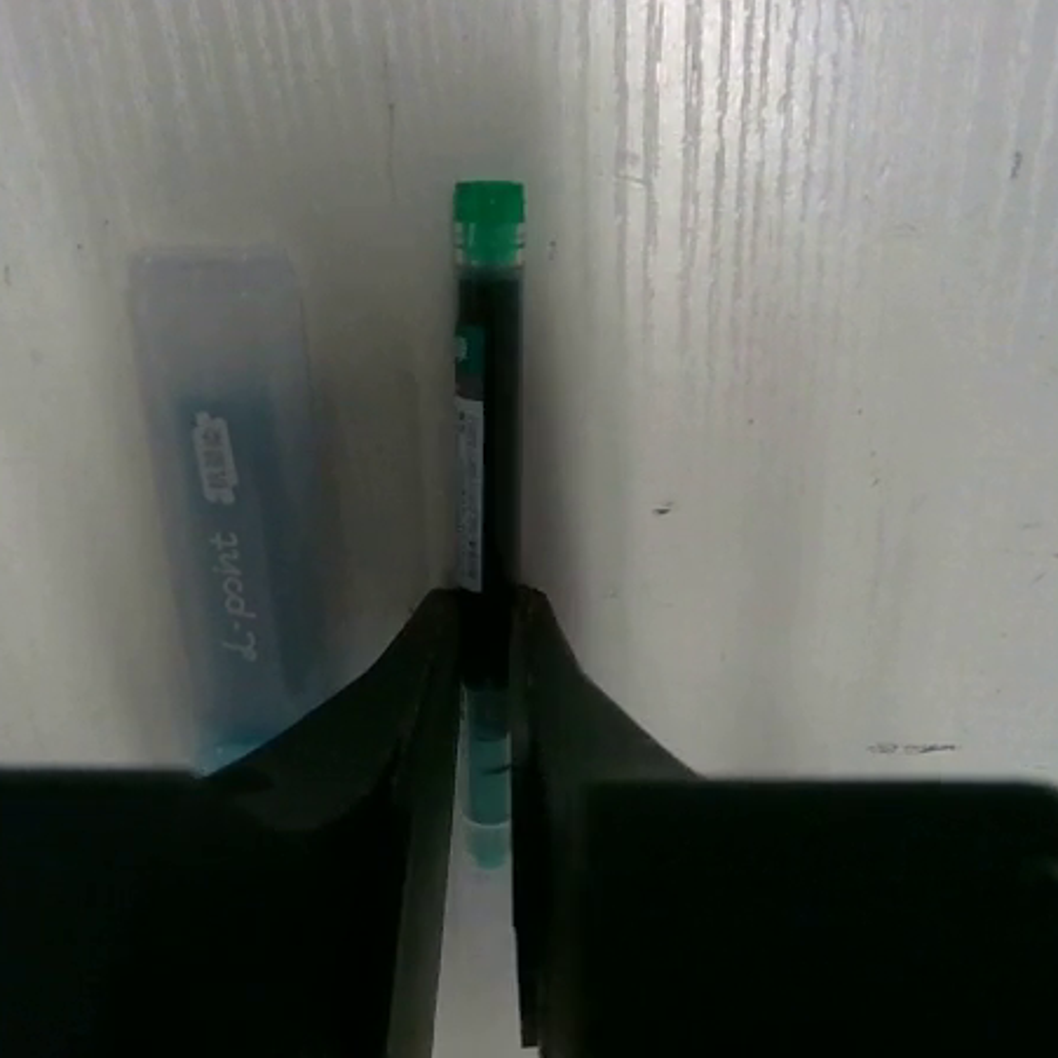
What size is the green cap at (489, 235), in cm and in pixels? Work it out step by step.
Real size ≈ 1.1 cm
Endpoints: (489, 181), (489, 266)
Size in pixels = 266 − 181 = 85 px
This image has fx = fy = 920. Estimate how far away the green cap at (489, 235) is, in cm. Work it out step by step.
Distance = focal length × real size / size in pixels = 920 × 1.1 / 85 = 11.9 cm
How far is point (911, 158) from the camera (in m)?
0.12
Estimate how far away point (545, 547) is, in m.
0.15
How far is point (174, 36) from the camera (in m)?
0.12
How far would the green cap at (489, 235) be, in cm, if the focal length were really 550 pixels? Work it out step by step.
Distance = focal length × real size / size in pixels = 550 × 1.1 / 85 = 7.1 cm
